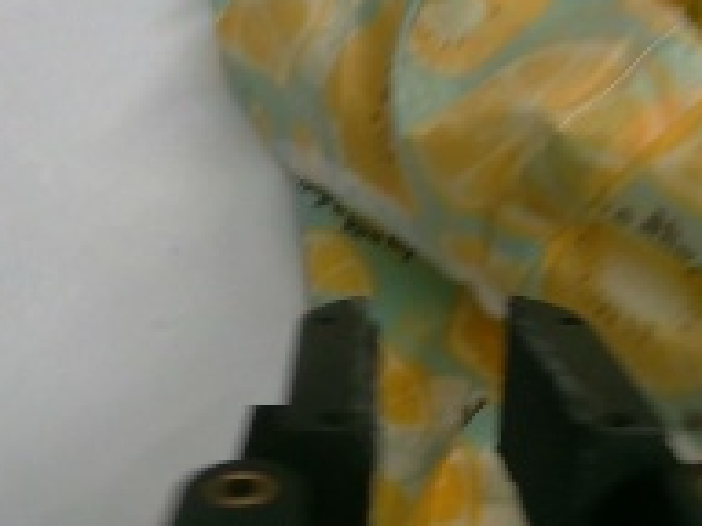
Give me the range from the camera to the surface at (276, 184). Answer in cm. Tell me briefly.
Depth: 23.4 cm.
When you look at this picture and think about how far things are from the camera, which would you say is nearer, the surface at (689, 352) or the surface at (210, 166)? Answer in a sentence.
The surface at (689, 352) is in front.
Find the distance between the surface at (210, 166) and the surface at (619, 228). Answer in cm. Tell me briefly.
approx 13.2 cm
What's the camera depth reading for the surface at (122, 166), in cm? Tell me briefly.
Estimated at 23.2 cm.
